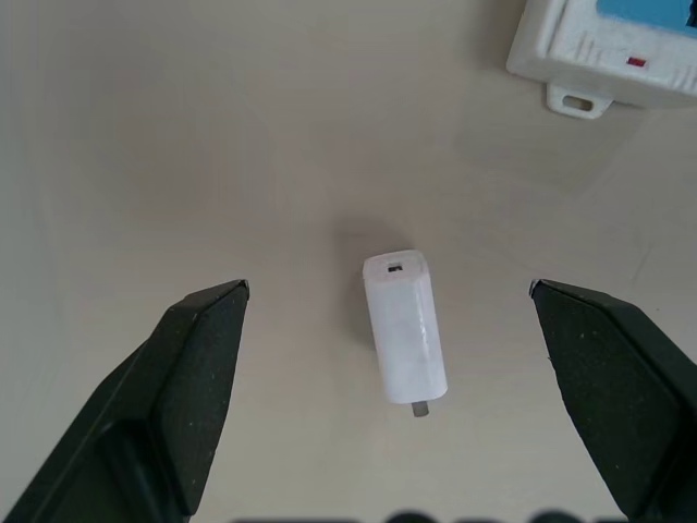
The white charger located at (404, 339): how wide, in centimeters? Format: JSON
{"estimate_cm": 2.2}
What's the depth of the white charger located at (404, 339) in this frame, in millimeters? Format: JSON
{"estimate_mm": 143}
